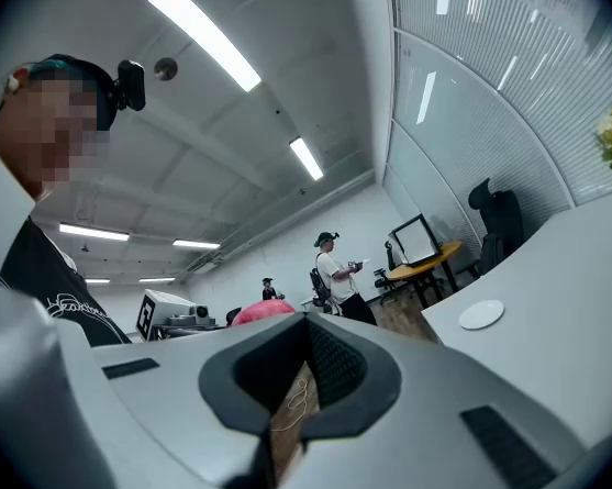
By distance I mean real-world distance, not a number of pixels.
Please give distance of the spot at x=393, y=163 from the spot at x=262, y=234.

approx. 11.8 ft

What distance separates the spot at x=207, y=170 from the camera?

approx. 9.6 ft

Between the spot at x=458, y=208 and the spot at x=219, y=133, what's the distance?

approx. 12.0 ft

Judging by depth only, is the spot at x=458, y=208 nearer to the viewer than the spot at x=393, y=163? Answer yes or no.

yes

